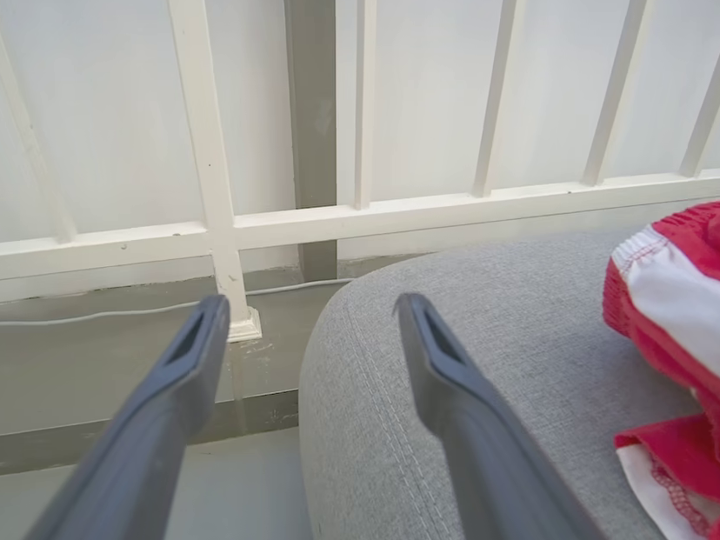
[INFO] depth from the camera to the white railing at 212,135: 52 centimeters
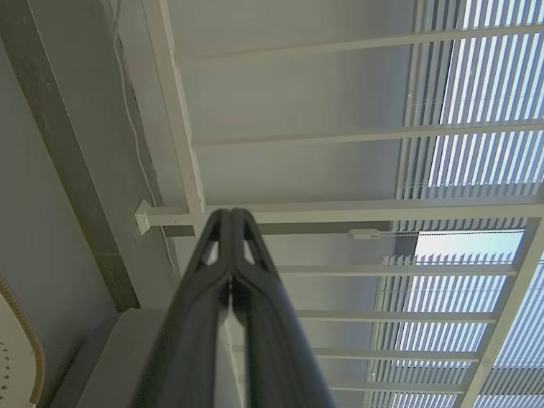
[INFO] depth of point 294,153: 110 centimeters
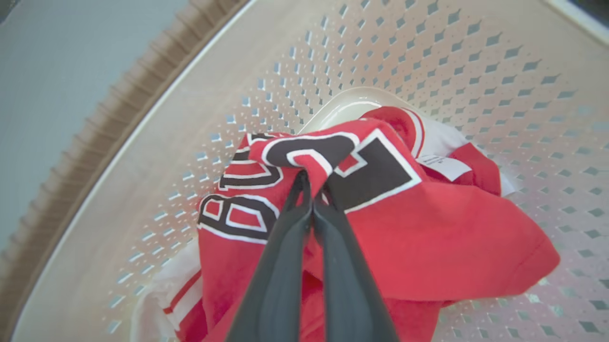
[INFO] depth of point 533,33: 12 centimeters
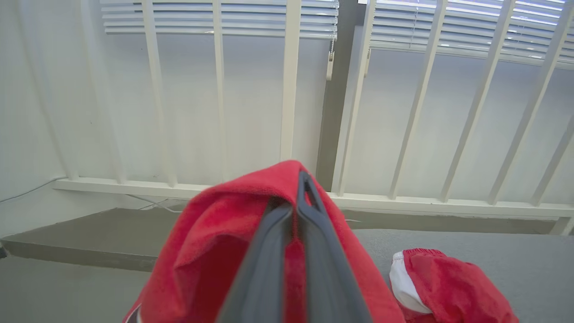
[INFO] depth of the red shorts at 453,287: 24 centimeters
